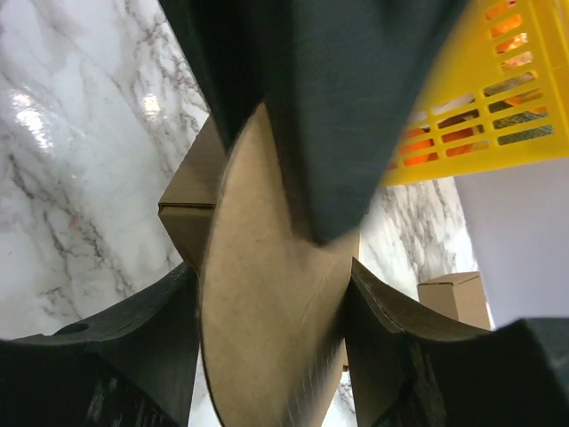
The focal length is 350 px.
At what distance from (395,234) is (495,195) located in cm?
25.6

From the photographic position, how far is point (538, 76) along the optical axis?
0.901 feet

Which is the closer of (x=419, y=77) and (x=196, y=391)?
(x=419, y=77)

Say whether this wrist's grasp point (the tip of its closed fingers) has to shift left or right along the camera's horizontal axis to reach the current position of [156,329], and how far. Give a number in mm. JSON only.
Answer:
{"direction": "left", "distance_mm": 25}

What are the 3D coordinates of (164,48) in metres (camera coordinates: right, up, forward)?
(-0.107, 0.147, 0.304)

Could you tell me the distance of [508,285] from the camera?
2.028ft

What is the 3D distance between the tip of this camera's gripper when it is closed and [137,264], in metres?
0.151

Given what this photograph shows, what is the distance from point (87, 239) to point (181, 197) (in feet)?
0.564

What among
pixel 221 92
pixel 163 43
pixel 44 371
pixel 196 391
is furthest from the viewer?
pixel 163 43

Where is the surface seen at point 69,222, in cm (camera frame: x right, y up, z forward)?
(-14.6, -0.5, 23.3)

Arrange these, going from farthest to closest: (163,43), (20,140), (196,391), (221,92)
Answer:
(163,43) → (196,391) → (20,140) → (221,92)

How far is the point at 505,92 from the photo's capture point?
299 millimetres

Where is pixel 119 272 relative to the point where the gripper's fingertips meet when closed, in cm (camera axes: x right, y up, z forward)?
(-11.3, -2.1, 9.9)

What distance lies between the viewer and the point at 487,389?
4.2 cm

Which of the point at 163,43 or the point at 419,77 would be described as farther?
the point at 163,43

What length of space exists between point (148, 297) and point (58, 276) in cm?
16.9

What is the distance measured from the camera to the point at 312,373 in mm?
110

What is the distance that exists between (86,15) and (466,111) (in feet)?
1.100

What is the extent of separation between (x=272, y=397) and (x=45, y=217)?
20.7 cm

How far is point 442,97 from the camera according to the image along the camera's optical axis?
34.2 cm

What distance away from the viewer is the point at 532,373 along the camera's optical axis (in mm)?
34

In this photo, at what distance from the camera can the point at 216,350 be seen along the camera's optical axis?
0.075m

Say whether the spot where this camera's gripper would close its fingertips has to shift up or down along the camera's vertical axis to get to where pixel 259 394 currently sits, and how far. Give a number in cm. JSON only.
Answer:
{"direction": "down", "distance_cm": 2.6}

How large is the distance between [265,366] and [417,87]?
7.4 centimetres

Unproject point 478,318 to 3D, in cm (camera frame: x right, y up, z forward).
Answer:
(26.9, -14.5, 48.4)

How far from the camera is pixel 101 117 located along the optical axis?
259 mm
